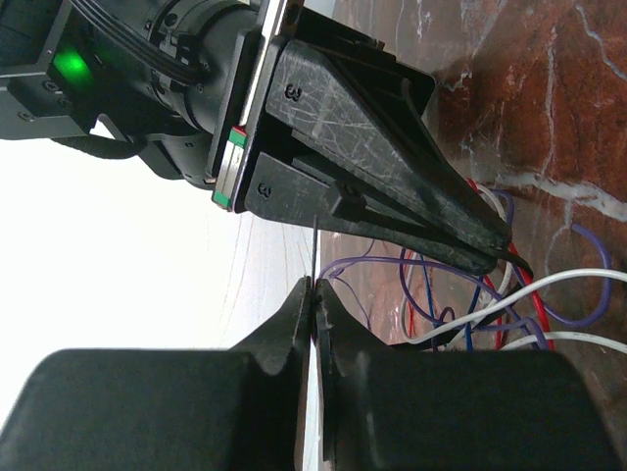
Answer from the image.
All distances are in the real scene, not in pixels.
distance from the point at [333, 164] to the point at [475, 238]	0.049 m
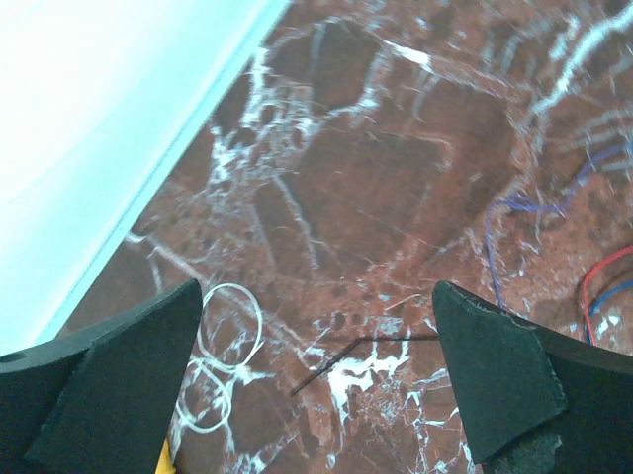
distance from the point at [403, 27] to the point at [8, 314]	0.520 m
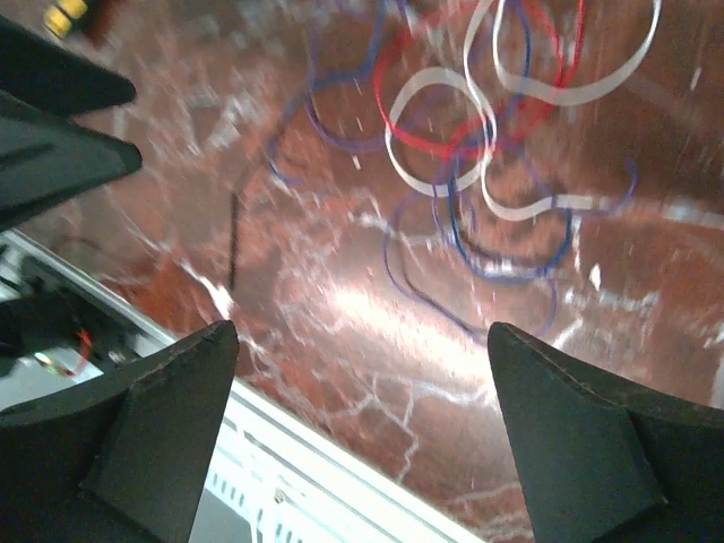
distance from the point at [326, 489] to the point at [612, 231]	0.282 m
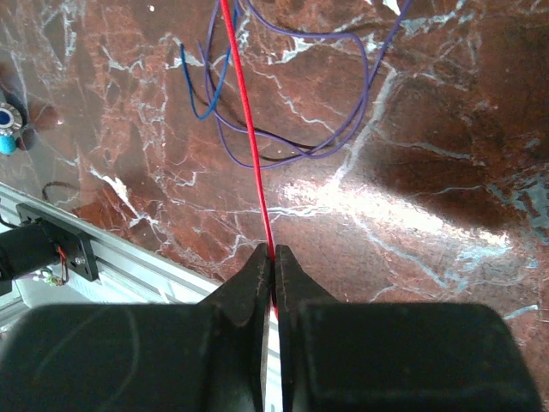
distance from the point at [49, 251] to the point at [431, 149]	0.474 m
